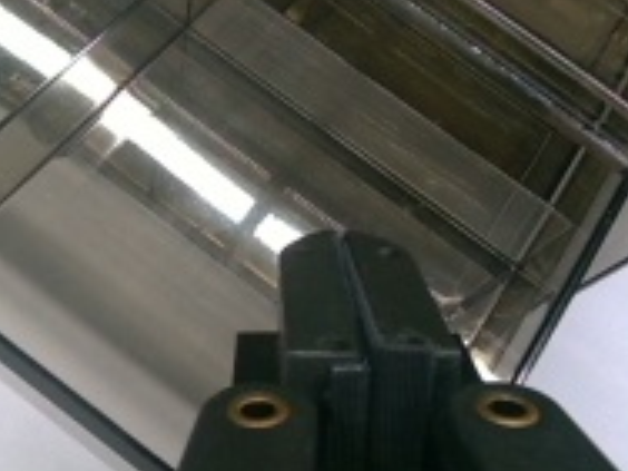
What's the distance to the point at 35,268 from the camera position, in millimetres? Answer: roughly 177 millimetres
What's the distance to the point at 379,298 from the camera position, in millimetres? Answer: roughly 87 millimetres
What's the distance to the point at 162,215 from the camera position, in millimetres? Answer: roughly 192 millimetres
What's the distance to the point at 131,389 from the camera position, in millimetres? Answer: roughly 171 millimetres
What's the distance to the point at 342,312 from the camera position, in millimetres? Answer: roughly 87 millimetres
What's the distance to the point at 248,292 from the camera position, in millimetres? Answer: roughly 190 millimetres
